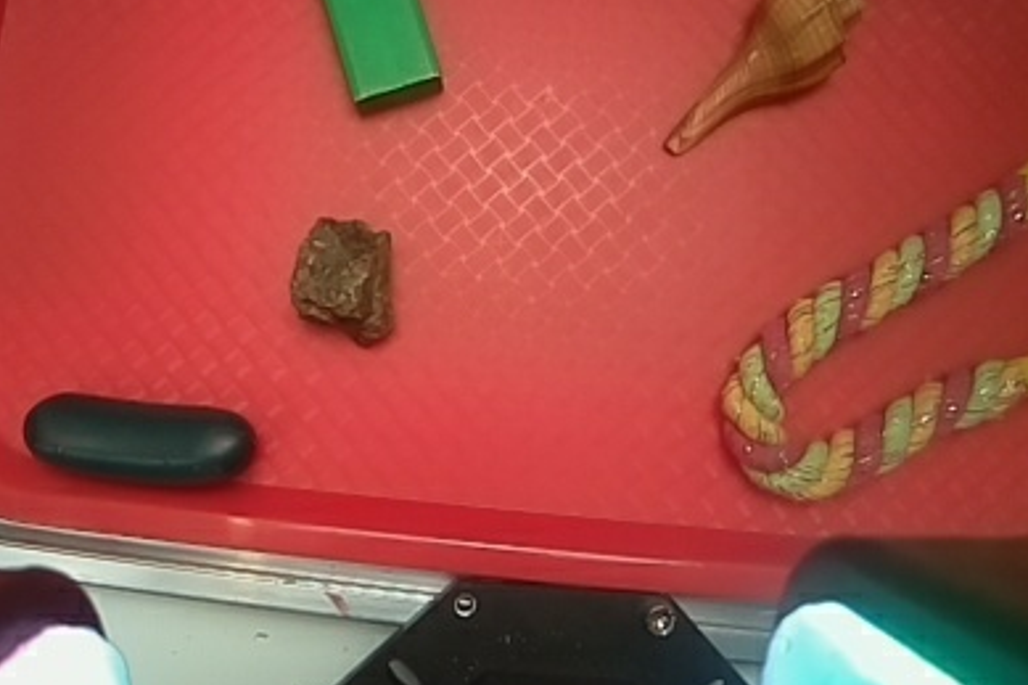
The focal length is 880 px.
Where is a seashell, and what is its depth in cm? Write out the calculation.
Location: (778, 56)
Edges: (744, 38), (816, 86)
Apparent size = √((816 - 744)² + (86 - 38)²) = 87 px
Actual size ≈ 2.8 cm
Distance from the camera = focal length × actual size / apparent size = 880 × 2.8 / 87 = 28.3 cm
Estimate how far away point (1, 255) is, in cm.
28.8
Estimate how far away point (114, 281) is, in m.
0.29
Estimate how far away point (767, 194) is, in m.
0.28
